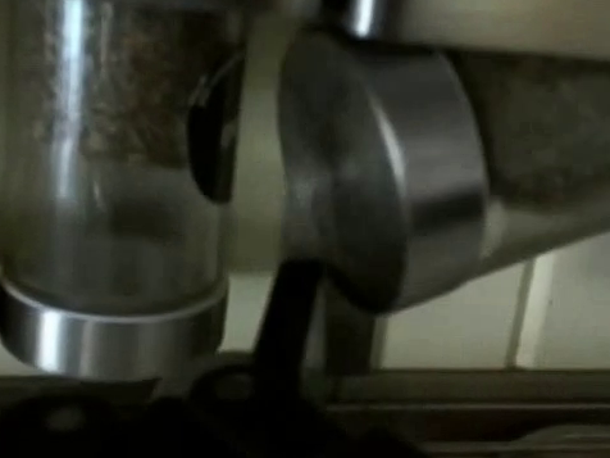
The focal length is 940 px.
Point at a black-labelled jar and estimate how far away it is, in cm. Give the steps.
Location: (123, 71)
Edges: (4, 181), (229, 197)
Span in pixels = sqrt((229 - 4)**2 + (197 - 181)**2) = 226 px
Real span ~ 4.0 cm
Distance = focal length * real span / span in pixels = 940 * 4.0 / 226 = 16.6 cm
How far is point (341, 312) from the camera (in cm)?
23.2
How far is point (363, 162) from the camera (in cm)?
13.9
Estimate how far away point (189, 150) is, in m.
0.168
